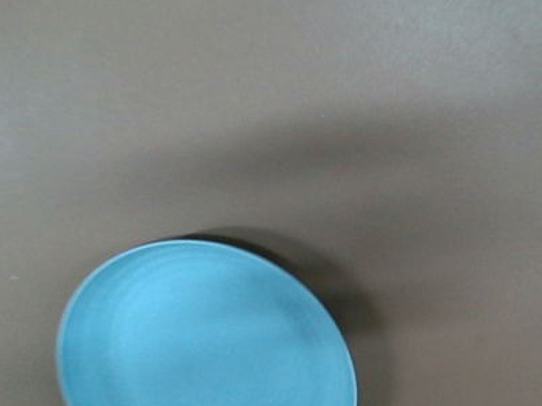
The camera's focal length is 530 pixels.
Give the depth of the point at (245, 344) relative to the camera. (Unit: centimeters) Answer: The depth is 35.0 cm.
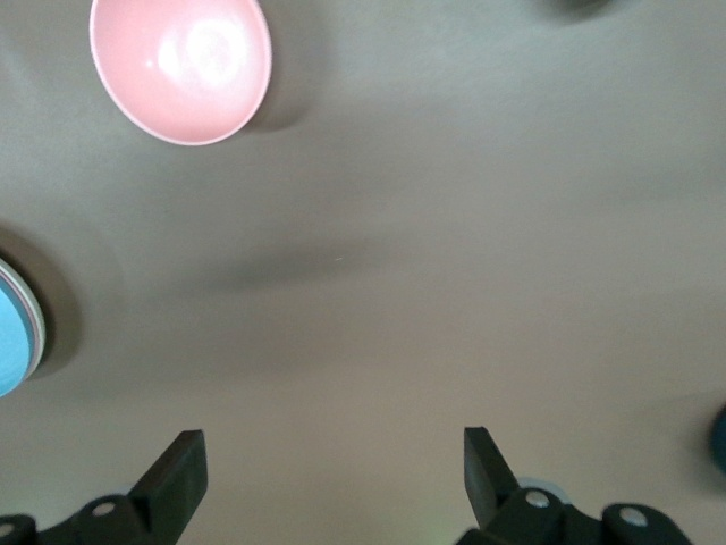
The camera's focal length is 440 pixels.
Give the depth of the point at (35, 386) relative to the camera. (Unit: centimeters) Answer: The depth is 52.9 cm.
